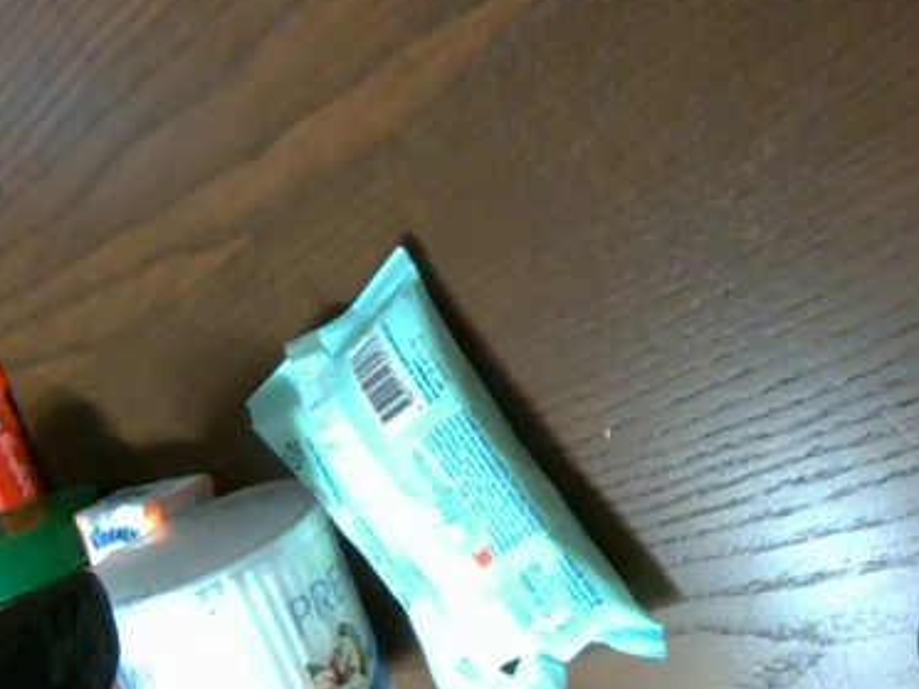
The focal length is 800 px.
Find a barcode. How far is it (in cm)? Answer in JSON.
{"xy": [381, 384], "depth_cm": 23.2}
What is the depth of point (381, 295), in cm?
24.0
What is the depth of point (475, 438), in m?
0.22
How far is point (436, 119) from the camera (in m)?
0.22
